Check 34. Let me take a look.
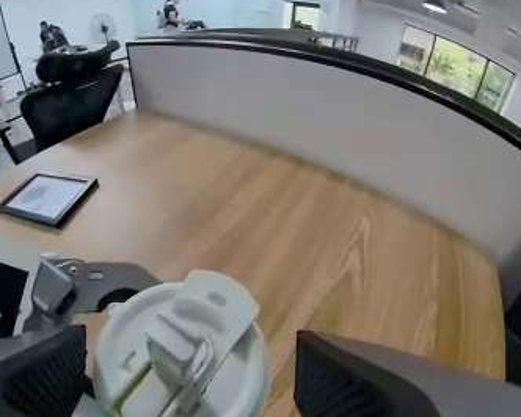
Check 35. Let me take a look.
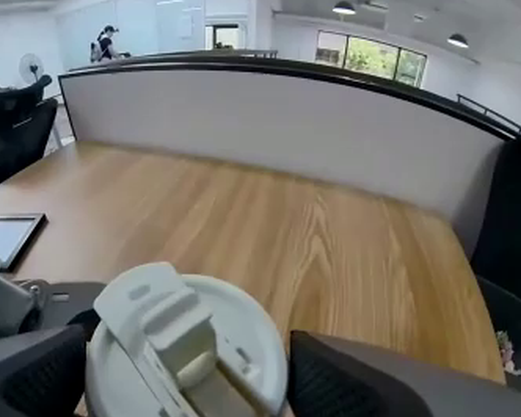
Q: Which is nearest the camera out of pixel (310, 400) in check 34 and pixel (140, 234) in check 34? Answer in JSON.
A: {"result": "pixel (310, 400) in check 34"}
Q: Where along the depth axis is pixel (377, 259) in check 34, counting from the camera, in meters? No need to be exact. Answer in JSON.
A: {"result_m": 0.43}
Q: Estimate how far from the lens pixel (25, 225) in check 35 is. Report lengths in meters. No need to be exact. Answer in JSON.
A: {"result_m": 0.32}
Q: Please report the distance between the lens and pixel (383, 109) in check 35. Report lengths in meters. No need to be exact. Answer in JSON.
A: {"result_m": 0.52}
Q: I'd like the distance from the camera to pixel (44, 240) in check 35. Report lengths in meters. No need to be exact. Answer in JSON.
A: {"result_m": 0.32}
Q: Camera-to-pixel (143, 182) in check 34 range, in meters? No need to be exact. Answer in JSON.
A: {"result_m": 0.47}
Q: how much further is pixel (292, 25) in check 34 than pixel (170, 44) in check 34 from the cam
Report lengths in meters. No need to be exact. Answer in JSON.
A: {"result_m": 3.60}
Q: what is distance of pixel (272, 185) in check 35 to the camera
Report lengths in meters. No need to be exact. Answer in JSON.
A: {"result_m": 0.58}
